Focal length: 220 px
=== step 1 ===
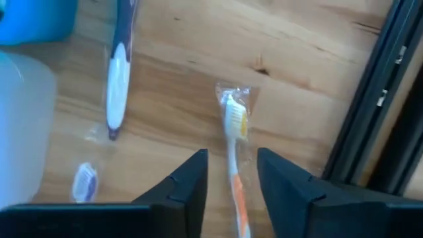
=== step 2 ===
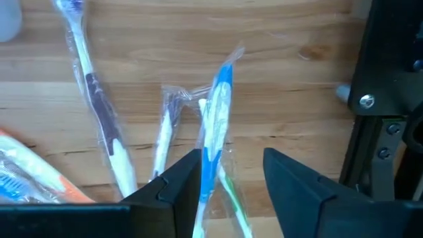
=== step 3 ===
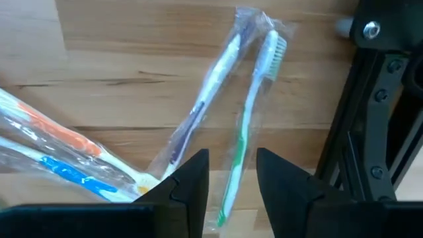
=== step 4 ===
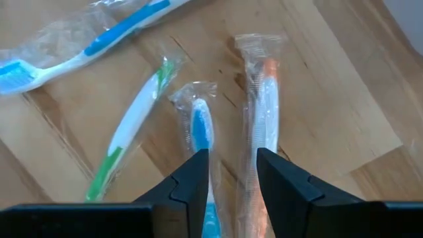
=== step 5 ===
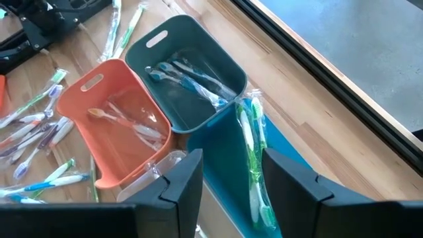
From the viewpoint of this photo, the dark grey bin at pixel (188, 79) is 40 centimeters away.
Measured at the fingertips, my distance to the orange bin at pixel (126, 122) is 34 centimeters.
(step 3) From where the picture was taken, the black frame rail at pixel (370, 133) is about 16 centimeters away.
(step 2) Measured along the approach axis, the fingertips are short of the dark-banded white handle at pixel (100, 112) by 6 centimeters.
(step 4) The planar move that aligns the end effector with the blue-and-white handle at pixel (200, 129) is 2 centimeters left and 1 centimeter up.
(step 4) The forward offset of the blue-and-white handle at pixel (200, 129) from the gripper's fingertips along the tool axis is 2 centimeters.
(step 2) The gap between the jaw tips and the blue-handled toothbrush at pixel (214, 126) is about 5 centimeters.
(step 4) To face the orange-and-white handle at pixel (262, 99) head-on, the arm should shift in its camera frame up.
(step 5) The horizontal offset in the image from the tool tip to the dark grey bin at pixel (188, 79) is 6 centimeters left.
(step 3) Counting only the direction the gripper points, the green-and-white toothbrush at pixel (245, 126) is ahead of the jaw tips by 7 centimeters.
